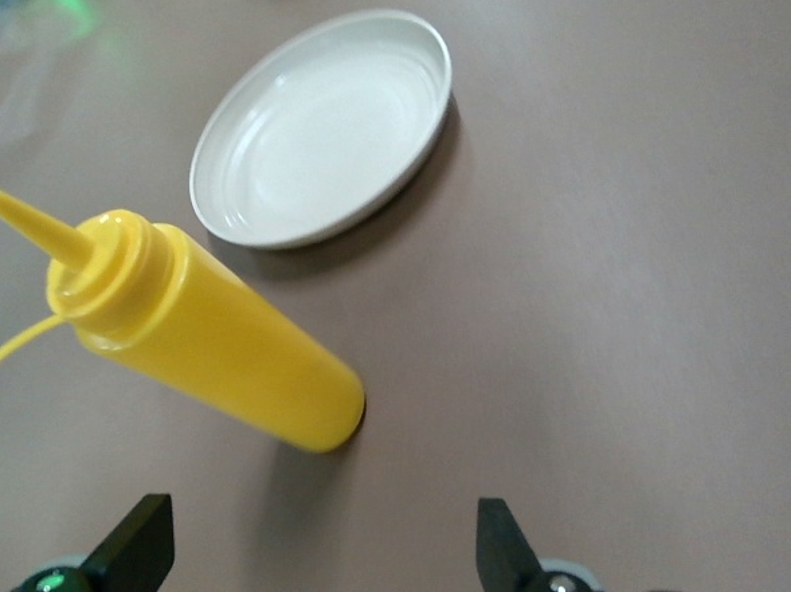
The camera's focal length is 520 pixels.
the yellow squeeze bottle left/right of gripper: left
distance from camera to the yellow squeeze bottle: 15.1 centimeters
